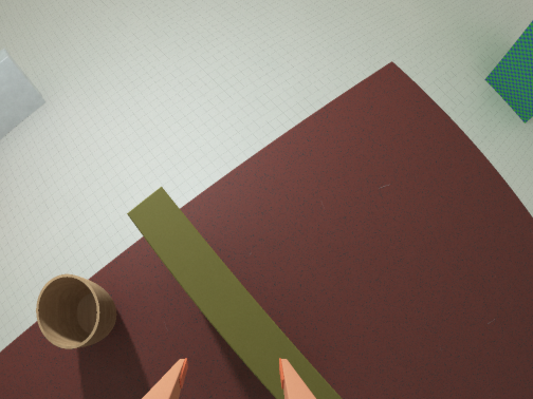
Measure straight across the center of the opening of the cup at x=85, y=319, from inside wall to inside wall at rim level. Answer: 2.8 in.
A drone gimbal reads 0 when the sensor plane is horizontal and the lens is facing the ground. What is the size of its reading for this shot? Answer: 19°.
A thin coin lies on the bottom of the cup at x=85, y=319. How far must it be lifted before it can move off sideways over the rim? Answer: 2.8 in.
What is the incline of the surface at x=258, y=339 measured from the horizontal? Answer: 0°.
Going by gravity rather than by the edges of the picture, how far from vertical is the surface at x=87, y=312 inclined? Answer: 90°.
